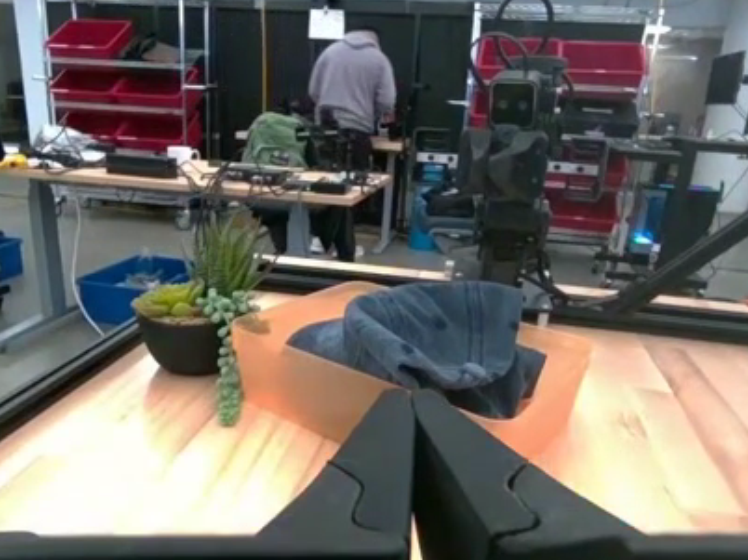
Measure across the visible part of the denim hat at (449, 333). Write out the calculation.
Actual size ≈ 16.7 cm
Opposite edges: (354, 299), (543, 368)
Apparent size = √((543 - 354)² + (368 - 299)²) = 201 px
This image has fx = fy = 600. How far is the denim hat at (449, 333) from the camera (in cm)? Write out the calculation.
Depth = focal length · actual size / apparent size = 600 · 16.7 / 201 = 49.9 cm
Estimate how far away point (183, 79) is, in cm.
466.3
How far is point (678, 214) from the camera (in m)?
3.47
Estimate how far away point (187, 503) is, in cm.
38.2
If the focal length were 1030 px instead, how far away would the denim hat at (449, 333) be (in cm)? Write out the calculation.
Depth = focal length · actual size / apparent size = 1030 · 16.7 / 201 = 85.6 cm
